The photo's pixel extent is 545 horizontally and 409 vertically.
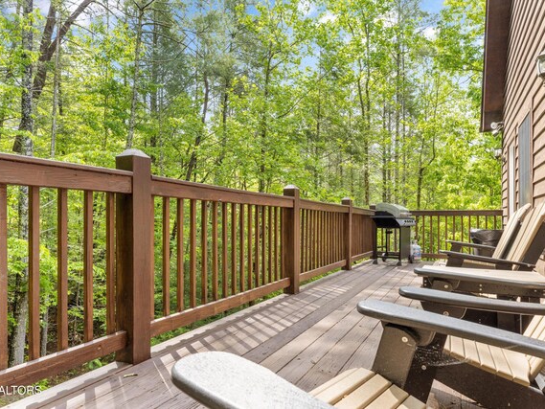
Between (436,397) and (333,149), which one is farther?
(333,149)

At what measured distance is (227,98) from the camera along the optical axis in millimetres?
12890

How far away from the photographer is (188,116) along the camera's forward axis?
446 inches

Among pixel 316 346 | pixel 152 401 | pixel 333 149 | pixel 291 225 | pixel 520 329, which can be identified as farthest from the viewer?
pixel 333 149

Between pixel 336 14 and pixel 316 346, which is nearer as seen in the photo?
pixel 316 346

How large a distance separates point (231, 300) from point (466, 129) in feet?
37.7

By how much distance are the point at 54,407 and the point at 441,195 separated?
17.0 m

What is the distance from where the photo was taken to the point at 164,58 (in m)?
11.2

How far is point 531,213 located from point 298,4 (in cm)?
1141

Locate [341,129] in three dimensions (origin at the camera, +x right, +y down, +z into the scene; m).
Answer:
(2.71, -2.95, 15.03)

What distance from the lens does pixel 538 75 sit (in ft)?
9.93

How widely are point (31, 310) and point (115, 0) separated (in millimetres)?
10399

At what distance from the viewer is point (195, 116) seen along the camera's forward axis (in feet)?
38.5

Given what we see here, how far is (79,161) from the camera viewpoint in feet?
27.4

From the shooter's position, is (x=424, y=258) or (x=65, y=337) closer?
(x=65, y=337)

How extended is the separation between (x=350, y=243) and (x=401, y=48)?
12.5 m

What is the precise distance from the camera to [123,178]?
203 centimetres

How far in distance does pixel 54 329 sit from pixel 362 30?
49.0 ft

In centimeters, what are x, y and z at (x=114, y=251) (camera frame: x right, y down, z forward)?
(-86, 26, 205)

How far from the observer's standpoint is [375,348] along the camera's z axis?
247cm

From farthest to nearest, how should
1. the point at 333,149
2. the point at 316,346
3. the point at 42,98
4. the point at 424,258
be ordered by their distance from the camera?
the point at 333,149
the point at 42,98
the point at 424,258
the point at 316,346

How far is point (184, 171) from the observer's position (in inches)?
490

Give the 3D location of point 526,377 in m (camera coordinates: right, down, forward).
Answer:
(0.83, 0.57, 1.27)
